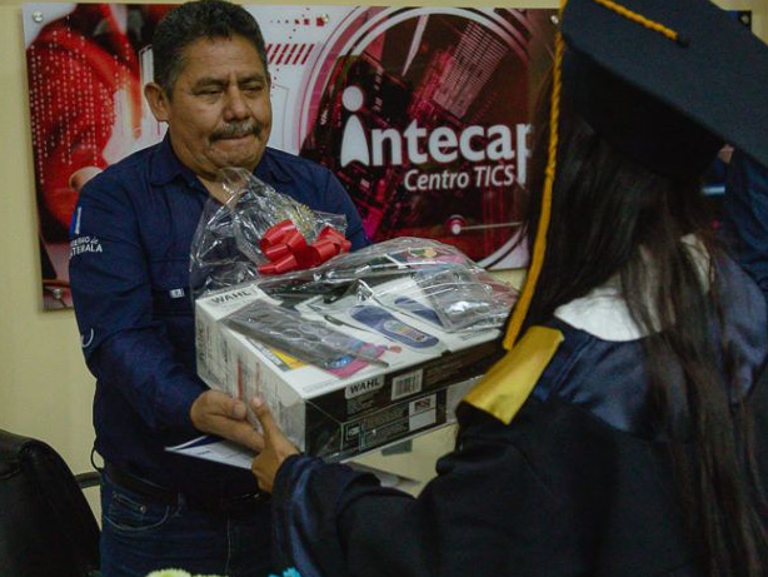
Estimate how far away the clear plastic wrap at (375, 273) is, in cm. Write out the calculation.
Edge pixels: (258, 281), (502, 328)
Actual size ≈ 36.4 cm
Size in the image = sqrt((502 - 258)^2 + (328 - 281)^2) = 248 px
Focal length ≈ 1100 px
Depth = focal length * actual size / size in the image = 1100 * 36.4 / 248 = 161.5 cm
